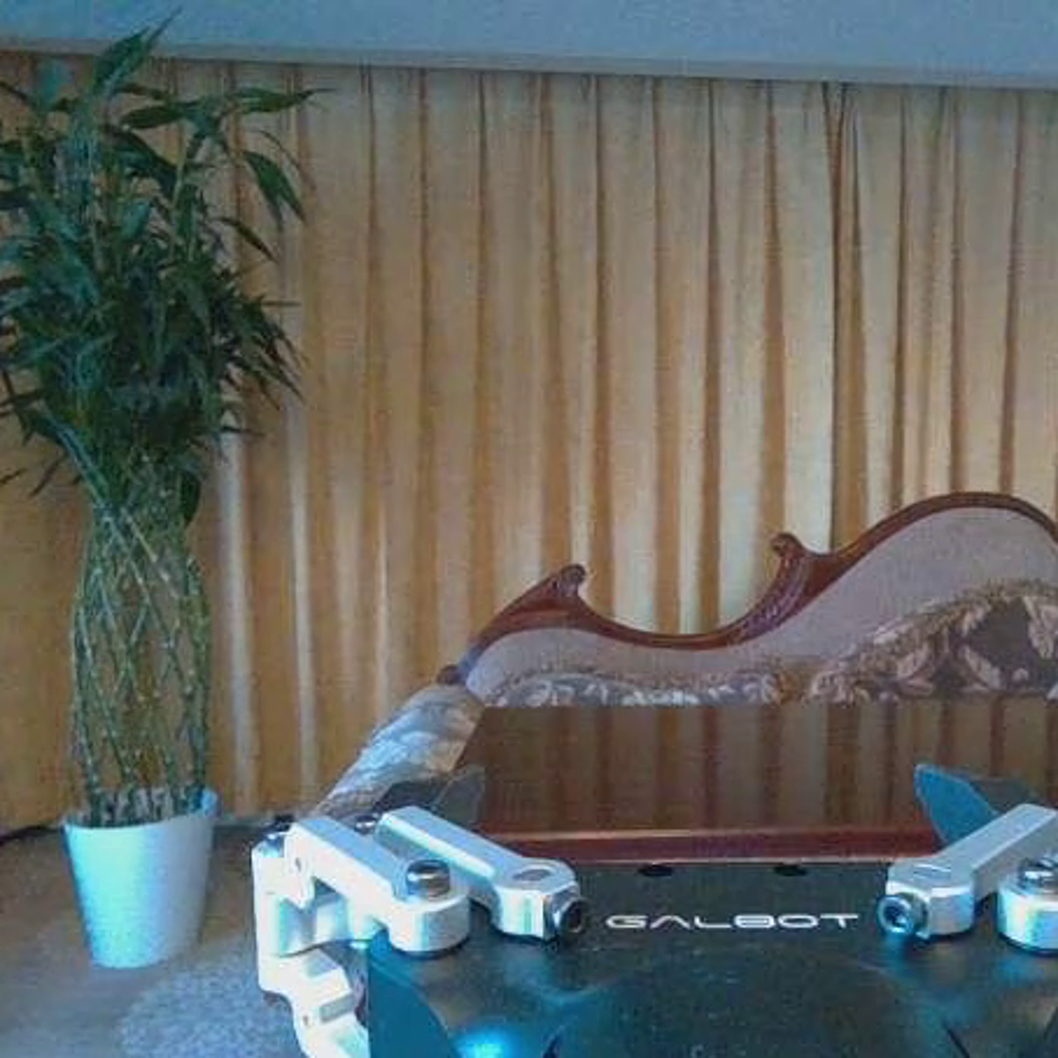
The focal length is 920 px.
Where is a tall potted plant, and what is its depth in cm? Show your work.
Position in the image: (106, 315)
Edges: (108, 47), (108, 963)
Size in the image = 963 - 47 = 916 px
True size ≈ 201.3 cm
Distance from the camera = focal length * true size / size in the image = 920 * 201.3 / 916 = 202.2 cm
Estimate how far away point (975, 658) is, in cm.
215.9
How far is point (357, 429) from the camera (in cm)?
281.1
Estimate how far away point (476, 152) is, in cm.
276.9
